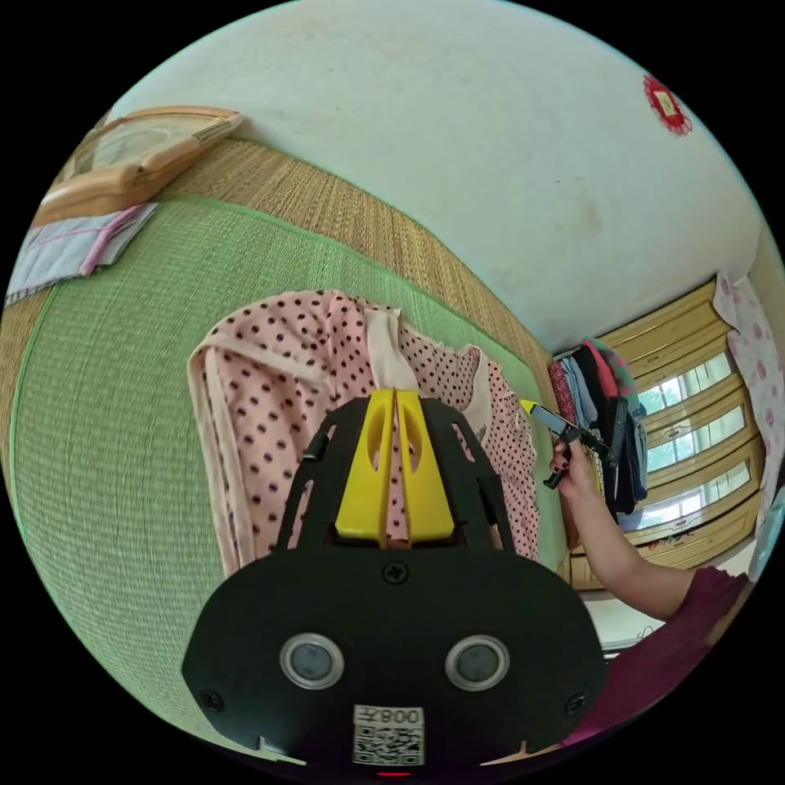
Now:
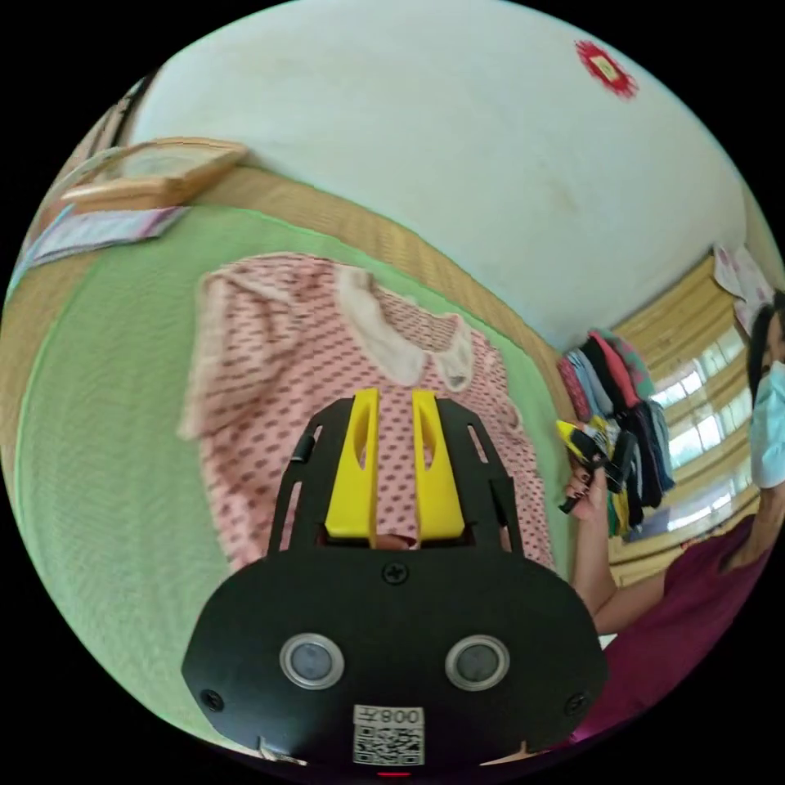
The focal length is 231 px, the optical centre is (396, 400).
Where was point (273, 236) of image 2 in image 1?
[279, 250]
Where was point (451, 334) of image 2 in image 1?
[473, 374]
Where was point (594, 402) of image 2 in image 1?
[580, 410]
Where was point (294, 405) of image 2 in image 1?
hidden
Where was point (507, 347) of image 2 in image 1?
[512, 365]
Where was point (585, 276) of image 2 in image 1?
[588, 288]
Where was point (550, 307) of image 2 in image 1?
[549, 313]
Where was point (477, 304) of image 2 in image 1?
[487, 318]
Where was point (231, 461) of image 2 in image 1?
hidden
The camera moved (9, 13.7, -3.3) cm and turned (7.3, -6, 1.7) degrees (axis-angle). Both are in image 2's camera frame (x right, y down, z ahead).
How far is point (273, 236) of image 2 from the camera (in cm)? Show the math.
Same point in image 1: (279, 250)
Lens distortion: too large to triangulate
Depth by eye ≈ 33.1 cm
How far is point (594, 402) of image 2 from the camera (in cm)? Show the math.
Same point in image 1: (580, 410)
Lens distortion: too large to triangulate
Depth by eye ≈ 95.9 cm
